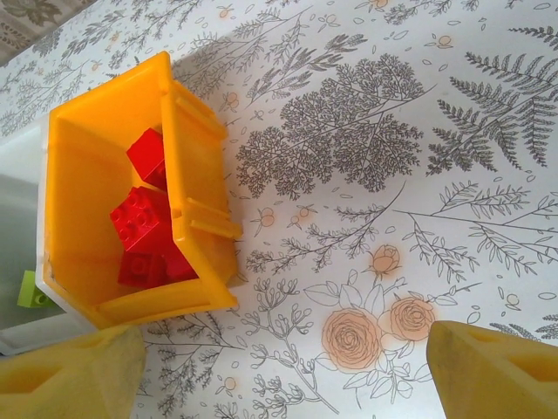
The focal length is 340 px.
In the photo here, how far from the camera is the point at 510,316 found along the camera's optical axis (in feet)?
0.629

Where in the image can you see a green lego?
(33, 290)

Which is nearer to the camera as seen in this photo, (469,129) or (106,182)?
(469,129)

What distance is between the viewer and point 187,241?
0.200 metres

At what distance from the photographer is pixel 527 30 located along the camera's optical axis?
0.221 meters

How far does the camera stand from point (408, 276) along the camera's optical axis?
217 mm

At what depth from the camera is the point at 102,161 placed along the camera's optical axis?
299 millimetres

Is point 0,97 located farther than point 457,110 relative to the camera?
Yes

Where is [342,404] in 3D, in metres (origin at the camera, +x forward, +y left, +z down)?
(0.216, -0.039, 0.125)

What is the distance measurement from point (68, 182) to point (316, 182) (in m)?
0.193

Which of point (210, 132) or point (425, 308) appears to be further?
point (210, 132)

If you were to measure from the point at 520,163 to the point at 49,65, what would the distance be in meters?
0.533

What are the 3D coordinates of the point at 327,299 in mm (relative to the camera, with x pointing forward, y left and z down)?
(234, -32, 62)

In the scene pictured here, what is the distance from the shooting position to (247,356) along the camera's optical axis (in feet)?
0.815

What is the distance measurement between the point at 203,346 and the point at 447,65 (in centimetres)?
27.5

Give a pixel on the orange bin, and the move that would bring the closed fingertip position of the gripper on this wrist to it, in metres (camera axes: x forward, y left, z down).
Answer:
(202, 209), offset (0.127, 0.052, -0.035)

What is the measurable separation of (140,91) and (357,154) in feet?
0.560

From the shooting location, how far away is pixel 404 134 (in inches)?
9.39

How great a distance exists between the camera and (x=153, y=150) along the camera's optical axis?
28.3cm
